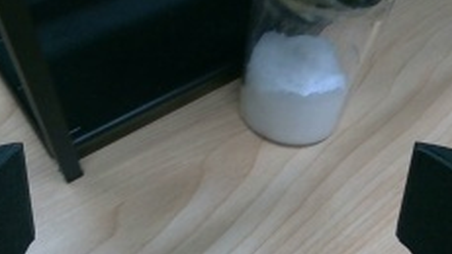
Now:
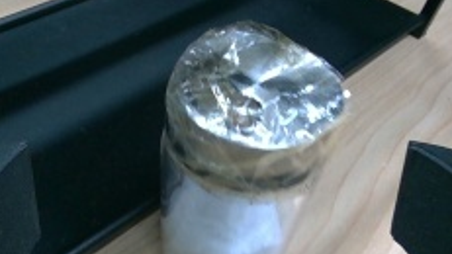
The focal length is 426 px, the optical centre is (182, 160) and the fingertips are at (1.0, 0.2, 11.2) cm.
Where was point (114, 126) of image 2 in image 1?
[197, 13]
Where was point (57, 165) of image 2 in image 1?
[150, 37]
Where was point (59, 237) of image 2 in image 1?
[155, 85]
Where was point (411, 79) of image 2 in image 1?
out of view
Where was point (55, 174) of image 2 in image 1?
[148, 43]
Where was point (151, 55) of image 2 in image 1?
out of view
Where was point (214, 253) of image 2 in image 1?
[289, 87]
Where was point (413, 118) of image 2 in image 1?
out of view
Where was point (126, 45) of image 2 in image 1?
out of view
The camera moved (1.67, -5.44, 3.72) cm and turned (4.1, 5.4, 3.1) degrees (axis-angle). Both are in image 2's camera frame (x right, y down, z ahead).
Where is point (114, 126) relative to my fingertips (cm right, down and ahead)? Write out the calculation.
In image 1: (197, 13)
Lens distortion: small
Without the rotation = (197, 13) rotated by (-4.1, -5.4, -3.1) degrees = (150, 47)
Parallax in y = 47 - 126 = -79 px
Pixels from centre = 47 - 160 = -113 px
Depth = (focal length * move down - pixels from centre * move ahead) / parallax = (426 * (-5.44) - (-113) * 3.72) / (-79) = (-2317.44 - (-420.36)) / (-79) = -1897.08 / (-79) = 24.0 cm
Right of the camera = (x - centre x) * depth / focal length = (114 - 182) * 24.0 / 426 = -3.8 cm
Down from the camera = (y - centre y) * depth / focal length = (126 - 160) * 24.0 / 426 = -1.9 cm
Offset = (right, down, depth) - fingertips = (-3.8, -1.9, 24.0) - (1.0, 0.2, 11.2) = (-4.8, -2.1, 12.8) cm
Between the fingers? no
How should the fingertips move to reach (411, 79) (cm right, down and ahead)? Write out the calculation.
In image 1: out of view, so can't triangulate
Depth: about 30.1 cm
Right of the camera: about 16.4 cm
Down from the camera: about -5.8 cm
Offset = (right, down, depth) - fingertips = (16.4, -5.8, 30.1) - (1.0, 0.2, 11.2) = (15.4, -6.0, 18.9) cm
Between the fingers? no
